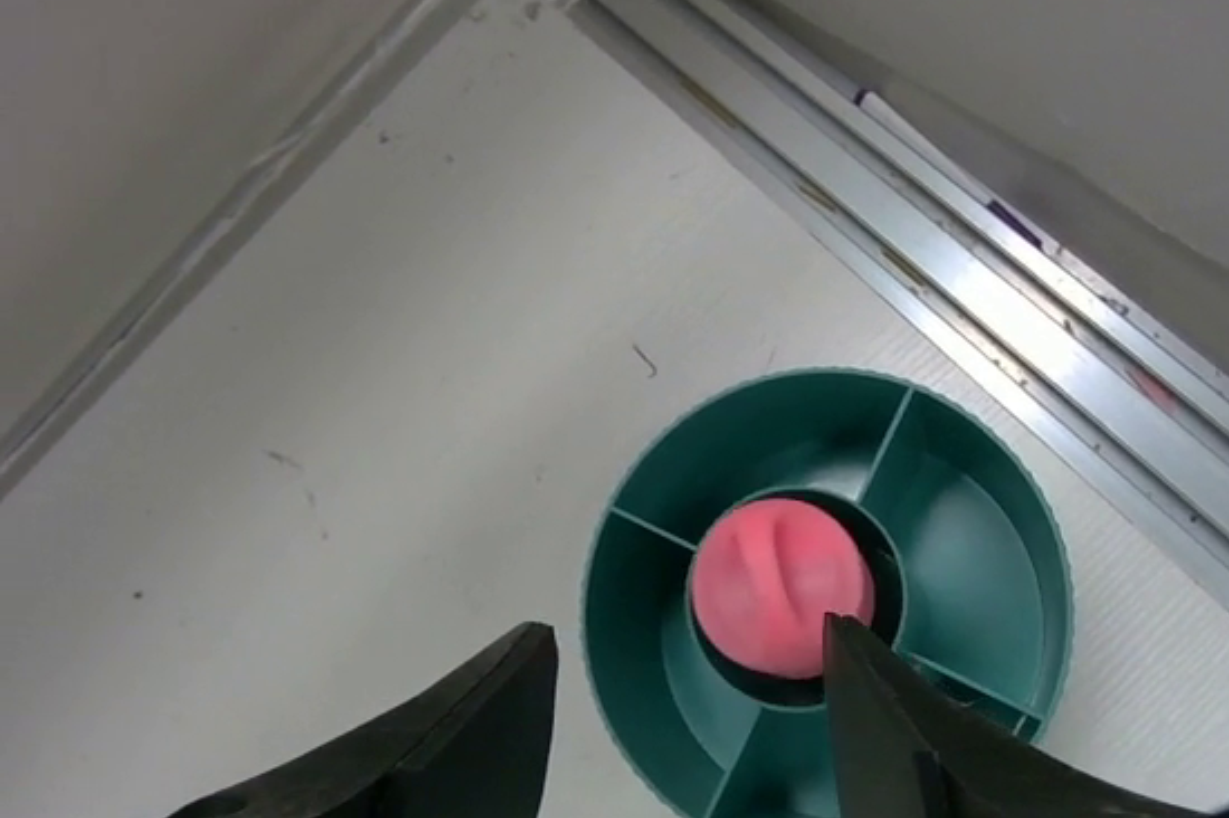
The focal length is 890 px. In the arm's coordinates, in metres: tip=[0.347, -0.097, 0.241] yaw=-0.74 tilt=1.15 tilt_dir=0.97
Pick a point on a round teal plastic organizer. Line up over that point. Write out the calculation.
Round teal plastic organizer: at (984, 541)
Going straight down, the gripper lands at: (776, 670)
Offset right in the picture ≈ 0.048 m
Offset up in the picture ≈ 0.053 m
Picture right, in the arm's axes = (cos(yaw), sin(yaw)) = (cos(-0.74), sin(-0.74)) = (0.738, -0.674)
Picture up, in the arm's axes = (-sin(yaw), cos(yaw)) = (0.674, 0.738)
Move = offset right × picture right + offset up × picture up = 0.048 × (0.738, -0.674) + 0.053 × (0.674, 0.738) = (0.071, 0.007) m
New position = tip + move = (0.347, -0.097) + (0.071, 0.007) = (0.418, -0.090) m
Length of the move = √(0.071² + 0.007²) = 0.071 m
Lined up already (within 0.02 m)? 0.071 ≥ 0.02, so no
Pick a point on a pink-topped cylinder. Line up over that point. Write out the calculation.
Pink-topped cylinder: at (776, 586)
Going straight down, the gripper lands at: (776, 670)
Offset right in the picture ≈ 0.003 m
Offset up in the picture ≈ 0.018 m
Picture right, in the arm's axes = (cos(yaw), sin(yaw)) = (cos(-0.74), sin(-0.74)) = (0.738, -0.674)
Picture up, in the arm's axes = (-sin(yaw), cos(yaw)) = (0.674, 0.738)
Move = offset right × picture right + offset up × picture up = 0.003 × (0.738, -0.674) + 0.018 × (0.674, 0.738) = (0.014, 0.011) m
New position = tip + move = (0.347, -0.097) + (0.014, 0.011) = (0.361, -0.086) m
Length of the move = √(0.014² + 0.011²) = 0.018 m
Lined up already (within 0.02 m)? 0.018 < 0.02, so yes
